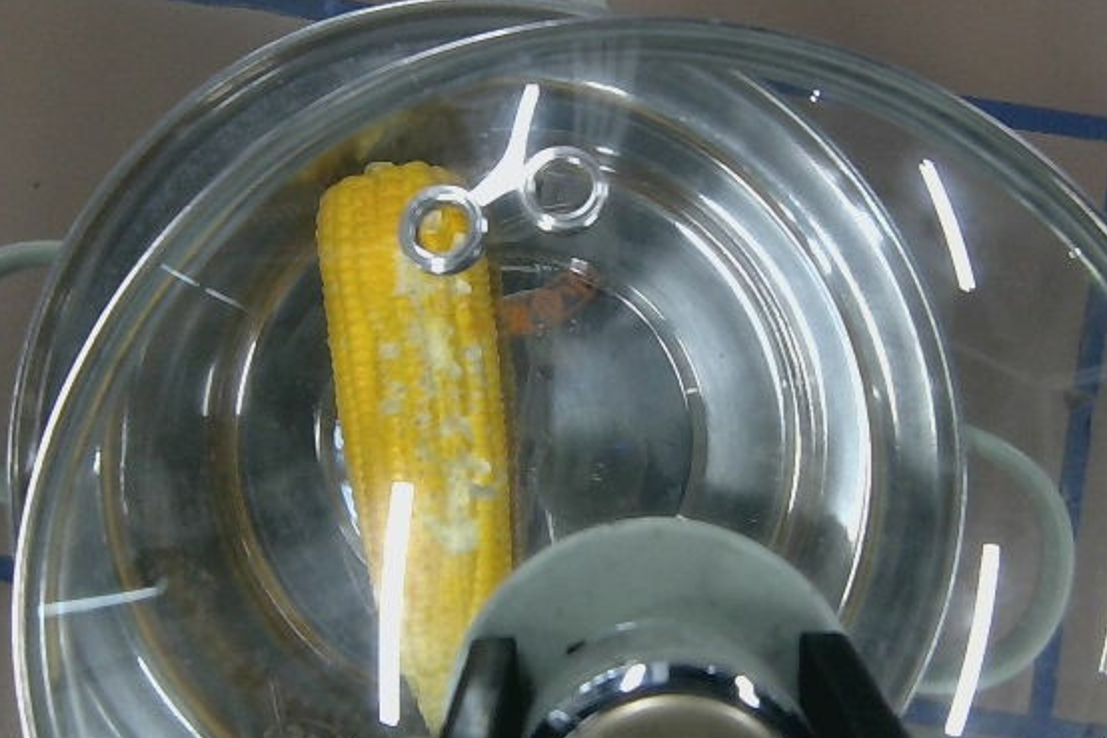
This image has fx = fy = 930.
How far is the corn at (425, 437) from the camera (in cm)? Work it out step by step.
Physical size: about 14.1 cm
Edges: (393, 164), (453, 662)
Apparent size = sqrt((453 - 393)^2 + (662 - 164)^2) = 502 px
Depth = focal length * physical size / apparent size = 930 * 14.1 / 502 = 26.1 cm
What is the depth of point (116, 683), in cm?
20.3
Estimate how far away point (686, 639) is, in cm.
13.5
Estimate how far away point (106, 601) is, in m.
0.205
